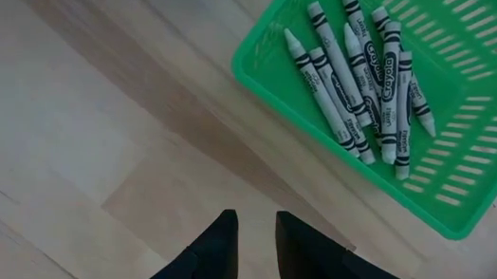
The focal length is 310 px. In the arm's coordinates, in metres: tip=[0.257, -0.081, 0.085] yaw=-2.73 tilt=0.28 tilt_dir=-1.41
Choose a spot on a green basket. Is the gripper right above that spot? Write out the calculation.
Green basket: pixel (467, 32)
Spot straight below the gripper: (235, 183)
Gap right in the image ≈ 0.130 m
Gap up in the image ≈ 0.090 m
Image right, in the arm's axes = (cos(yaw), sin(yaw)) = (cos(-2.73), sin(-2.73)) = (-0.916, -0.400)
Image up, in the arm's axes = (-sin(yaw), cos(yaw)) = (0.400, -0.916)
Move = gap right × image right + gap up × image up = 0.130 × (-0.916, -0.400) + 0.090 × (0.400, -0.916) = (-0.083, -0.134) m
Goal = tip + move = (0.257, -0.081) + (-0.083, -0.134) = (0.174, -0.215) m
Distance to move = √((-0.083)² + (-0.134)²) = 0.158 m
Lined up (within 0.02 m)? 0.158 ≥ 0.02, so no
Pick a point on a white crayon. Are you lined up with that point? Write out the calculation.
White crayon: pixel (329, 79)
Spot straight below the gripper: (235, 183)
Gap right in the image ≈ 0.057 m
Gap up in the image ≈ 0.066 m
Image right, in the arm's axes = (cos(yaw), sin(yaw)) = (cos(-2.73), sin(-2.73)) = (-0.916, -0.400)
Image up, in the arm's axes = (-sin(yaw), cos(yaw)) = (0.400, -0.916)
Move = gap right × image right + gap up × image up = 0.057 × (-0.916, -0.400) + 0.066 × (0.400, -0.916) = (-0.026, -0.083) m
Goal = tip + move = (0.257, -0.081) + (-0.026, -0.083) = (0.231, -0.164) m
Distance to move = √((-0.026)² + (-0.083)²) = 0.087 m
Lined up (within 0.02 m)? 0.087 ≥ 0.02, so no
